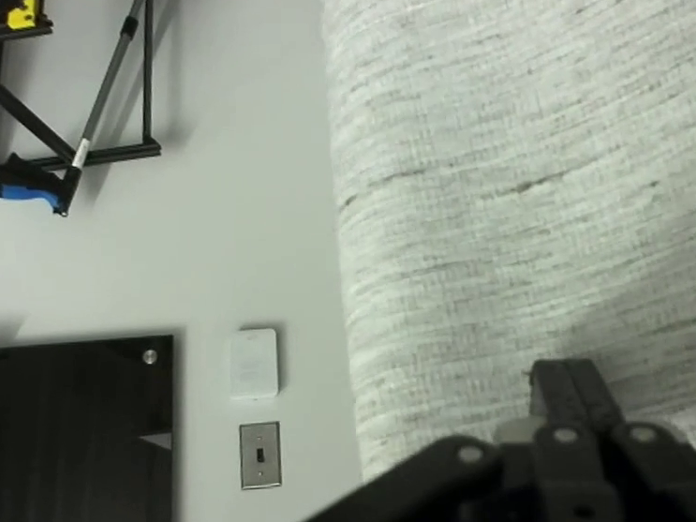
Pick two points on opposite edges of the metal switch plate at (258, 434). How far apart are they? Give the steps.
Real span ~ 11.4 cm
Edge pixels: (258, 423), (261, 487)
Span in pixels = sqrt((261 - 258)**2 + (487 - 423)**2) = 64 px
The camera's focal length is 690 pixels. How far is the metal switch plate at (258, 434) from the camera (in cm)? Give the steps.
Depth = focal length * real span / span in pixels = 690 * 11.4 / 64 = 122.9 cm
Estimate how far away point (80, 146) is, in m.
1.385
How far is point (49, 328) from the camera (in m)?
1.302
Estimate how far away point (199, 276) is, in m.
1.340
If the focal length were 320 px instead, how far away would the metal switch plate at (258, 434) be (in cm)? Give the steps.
Depth = focal length * real span / span in pixels = 320 * 11.4 / 64 = 57.0 cm
